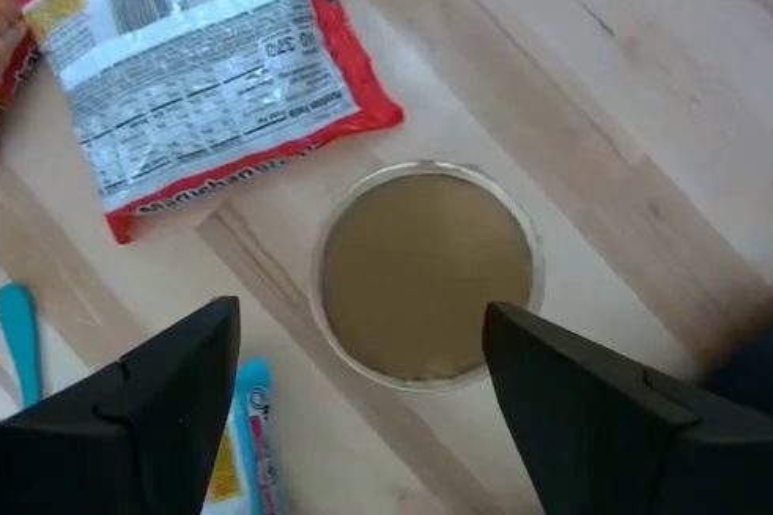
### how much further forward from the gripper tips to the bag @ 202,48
11.5 centimetres from the fingertips.

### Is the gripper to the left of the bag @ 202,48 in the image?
no

